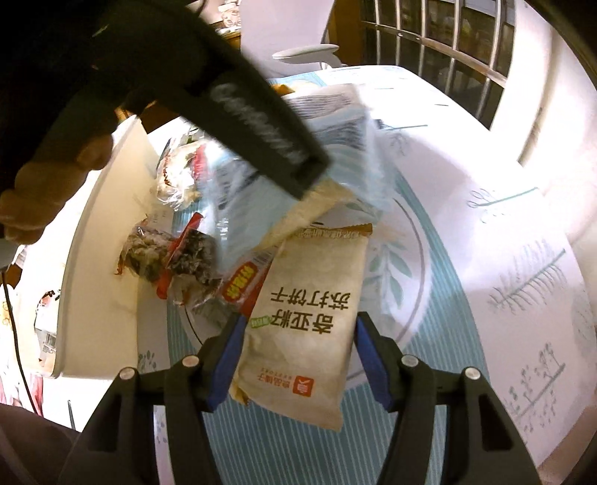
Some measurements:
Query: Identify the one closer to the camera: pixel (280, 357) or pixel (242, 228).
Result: Should be pixel (280, 357).
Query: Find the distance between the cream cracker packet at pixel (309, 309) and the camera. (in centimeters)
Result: Estimated at 11.4 cm.
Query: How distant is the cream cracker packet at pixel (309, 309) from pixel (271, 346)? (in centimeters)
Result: Approximately 2.7 cm.
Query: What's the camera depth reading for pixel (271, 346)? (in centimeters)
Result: Maybe 10.7 cm.
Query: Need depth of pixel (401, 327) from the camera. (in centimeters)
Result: That's 13.7 cm.
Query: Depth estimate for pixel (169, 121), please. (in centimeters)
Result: Somewhere near 120.5 cm.
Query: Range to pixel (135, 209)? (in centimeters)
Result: About 21.0 cm from the camera.
